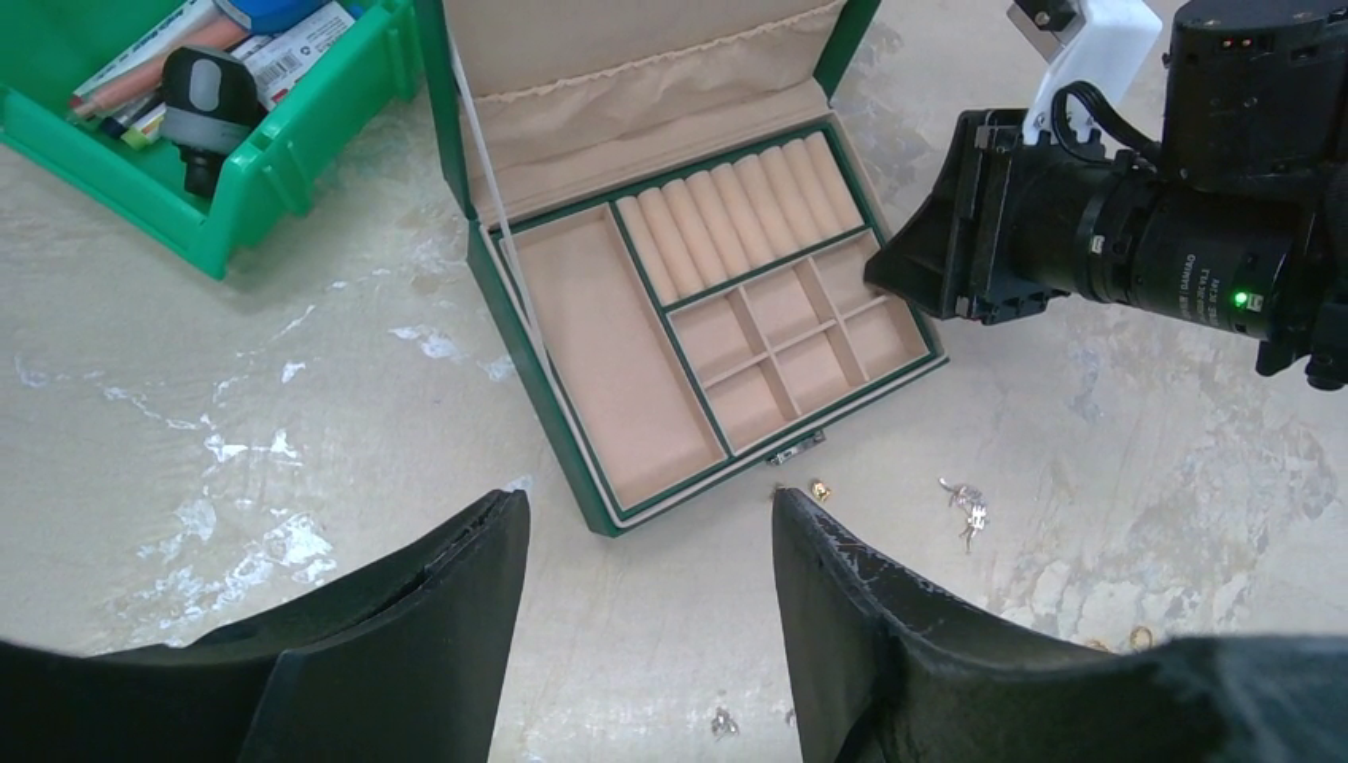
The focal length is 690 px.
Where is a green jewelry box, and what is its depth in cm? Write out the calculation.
Location: (657, 178)
Edges: (474, 276), (872, 201)
Apparent span = sqrt((872 - 474)^2 + (276 - 201)^2) = 405 px
Physical span: about 23.5 cm
Distance from the camera = focal length * physical span / apparent span = 690 * 23.5 / 405 = 40.0 cm
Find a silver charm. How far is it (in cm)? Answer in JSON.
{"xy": [967, 496], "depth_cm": 47.0}
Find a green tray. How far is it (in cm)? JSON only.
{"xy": [62, 35], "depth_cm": 30.7}
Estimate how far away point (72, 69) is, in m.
0.319
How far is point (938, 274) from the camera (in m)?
0.357
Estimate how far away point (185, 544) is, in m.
0.327
